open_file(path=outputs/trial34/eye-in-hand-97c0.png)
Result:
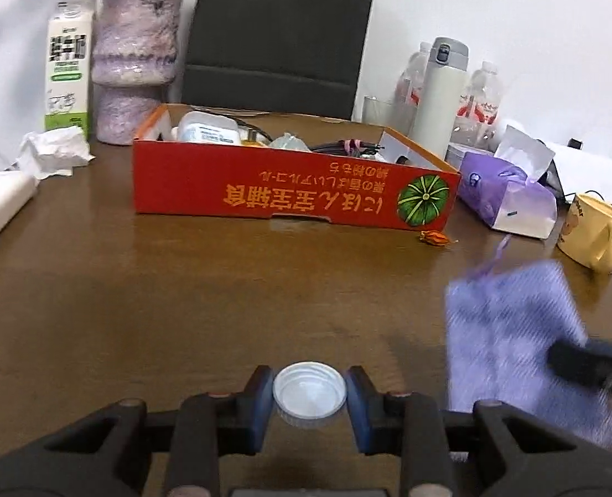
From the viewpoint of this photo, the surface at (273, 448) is 17.0 cm away.
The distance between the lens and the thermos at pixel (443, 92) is 57.1 cm.
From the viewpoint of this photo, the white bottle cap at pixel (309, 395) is 12.8 cm away.
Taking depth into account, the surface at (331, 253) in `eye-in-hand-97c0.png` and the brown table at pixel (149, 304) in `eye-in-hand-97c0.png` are 15.9 cm apart.
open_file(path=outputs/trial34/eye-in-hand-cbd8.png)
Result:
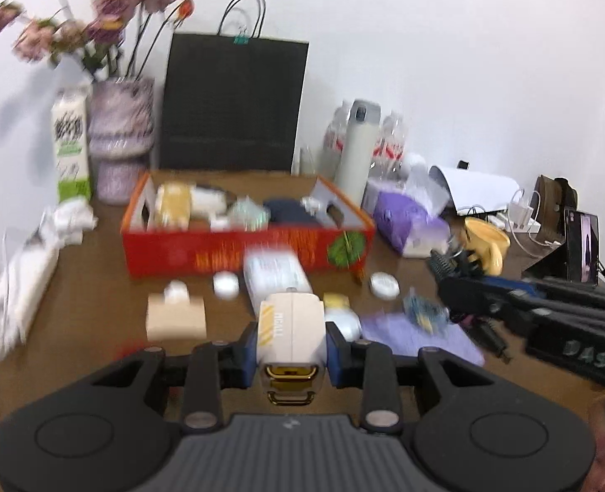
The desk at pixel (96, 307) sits 28.6 cm from the camera.
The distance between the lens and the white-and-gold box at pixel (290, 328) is 13.1 cm.
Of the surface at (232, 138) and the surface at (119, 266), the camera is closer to the surface at (119, 266).
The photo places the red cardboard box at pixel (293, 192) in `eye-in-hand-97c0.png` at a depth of 37.6 cm.
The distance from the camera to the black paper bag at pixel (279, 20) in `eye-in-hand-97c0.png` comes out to 52.0 cm.
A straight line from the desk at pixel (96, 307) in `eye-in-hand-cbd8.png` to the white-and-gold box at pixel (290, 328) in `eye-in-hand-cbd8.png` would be 27.4 cm long.
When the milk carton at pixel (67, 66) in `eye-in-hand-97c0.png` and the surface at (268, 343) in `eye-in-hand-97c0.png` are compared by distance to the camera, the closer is the surface at (268, 343) in `eye-in-hand-97c0.png`.
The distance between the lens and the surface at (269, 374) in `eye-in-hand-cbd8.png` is 12.2 cm.
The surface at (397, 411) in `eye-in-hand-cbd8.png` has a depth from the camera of 6.2 cm.
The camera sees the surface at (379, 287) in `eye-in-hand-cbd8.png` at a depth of 39.9 cm.
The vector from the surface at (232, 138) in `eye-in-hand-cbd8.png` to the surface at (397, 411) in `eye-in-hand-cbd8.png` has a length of 54.3 cm.
